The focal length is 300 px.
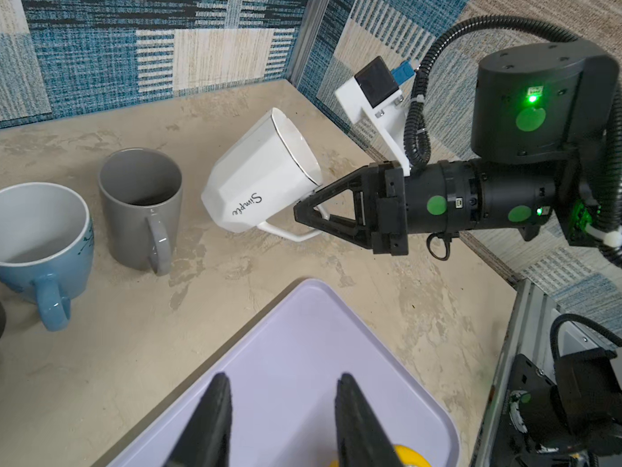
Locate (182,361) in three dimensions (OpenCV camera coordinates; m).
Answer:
(-0.140, 0.129, 0.324)

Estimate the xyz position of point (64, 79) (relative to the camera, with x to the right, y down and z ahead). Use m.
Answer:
(-0.376, -0.220, 0.424)

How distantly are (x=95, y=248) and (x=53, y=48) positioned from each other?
284 mm

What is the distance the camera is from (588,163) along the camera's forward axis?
8.13 inches

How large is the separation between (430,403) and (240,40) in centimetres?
70.2

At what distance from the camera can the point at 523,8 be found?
19.71 inches

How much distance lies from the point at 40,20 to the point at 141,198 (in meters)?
0.268

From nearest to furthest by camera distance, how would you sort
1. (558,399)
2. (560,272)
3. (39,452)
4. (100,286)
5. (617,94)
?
(617,94)
(39,452)
(100,286)
(558,399)
(560,272)

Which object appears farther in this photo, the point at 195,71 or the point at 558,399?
the point at 195,71

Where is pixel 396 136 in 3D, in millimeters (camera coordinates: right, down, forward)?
(70, -76, 252)

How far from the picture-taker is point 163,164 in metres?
0.326

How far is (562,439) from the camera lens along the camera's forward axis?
0.393m

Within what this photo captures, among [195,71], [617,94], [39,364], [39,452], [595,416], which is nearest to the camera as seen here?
[617,94]

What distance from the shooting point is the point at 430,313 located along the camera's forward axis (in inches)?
20.04

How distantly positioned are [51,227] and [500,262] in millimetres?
799

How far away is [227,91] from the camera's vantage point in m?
0.634

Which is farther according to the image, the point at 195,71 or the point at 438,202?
the point at 195,71

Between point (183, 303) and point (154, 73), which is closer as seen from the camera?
point (183, 303)

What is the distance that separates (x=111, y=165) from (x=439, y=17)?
0.620 meters

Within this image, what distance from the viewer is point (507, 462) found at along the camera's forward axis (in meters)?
0.408

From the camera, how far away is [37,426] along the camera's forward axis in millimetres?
252

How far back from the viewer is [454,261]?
24.11 inches
